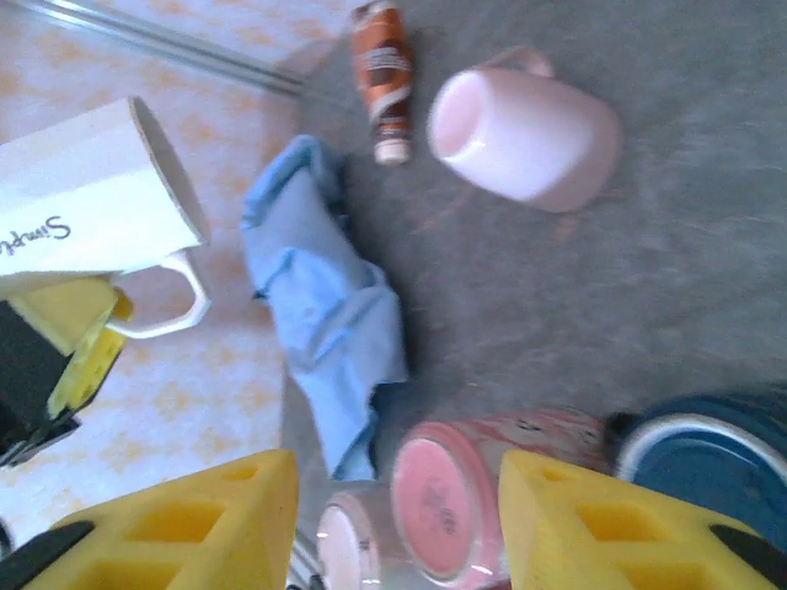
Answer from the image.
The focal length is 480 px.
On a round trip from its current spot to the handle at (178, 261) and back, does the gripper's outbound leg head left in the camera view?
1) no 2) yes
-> 2
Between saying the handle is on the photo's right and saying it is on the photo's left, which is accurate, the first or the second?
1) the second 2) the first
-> 1
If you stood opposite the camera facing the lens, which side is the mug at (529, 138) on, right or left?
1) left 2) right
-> 1
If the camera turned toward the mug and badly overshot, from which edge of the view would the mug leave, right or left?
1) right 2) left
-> 2
